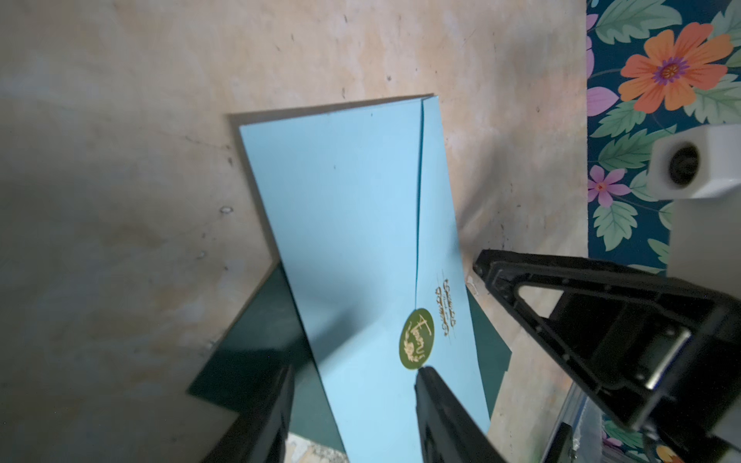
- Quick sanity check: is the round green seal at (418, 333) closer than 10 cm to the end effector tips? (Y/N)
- Y
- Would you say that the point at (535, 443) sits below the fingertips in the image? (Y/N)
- Y
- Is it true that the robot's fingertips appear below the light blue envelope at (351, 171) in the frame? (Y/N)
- Y
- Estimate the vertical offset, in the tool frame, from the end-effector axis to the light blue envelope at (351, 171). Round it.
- up by 6 cm
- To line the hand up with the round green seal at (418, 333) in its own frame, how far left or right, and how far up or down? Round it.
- right by 3 cm; down by 2 cm
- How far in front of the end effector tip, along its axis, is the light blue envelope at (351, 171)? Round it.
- 4 cm
